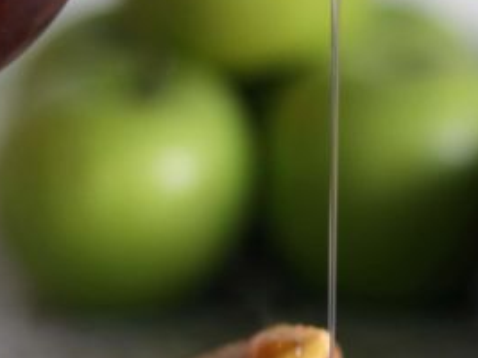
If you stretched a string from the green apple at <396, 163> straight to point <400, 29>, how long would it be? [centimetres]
7.1
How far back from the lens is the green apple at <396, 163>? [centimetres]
87.6
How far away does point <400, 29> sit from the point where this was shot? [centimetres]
93.6
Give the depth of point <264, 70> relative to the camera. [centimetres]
92.3
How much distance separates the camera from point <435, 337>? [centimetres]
88.9
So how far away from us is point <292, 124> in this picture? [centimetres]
89.7
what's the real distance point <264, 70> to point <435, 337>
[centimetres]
8.8
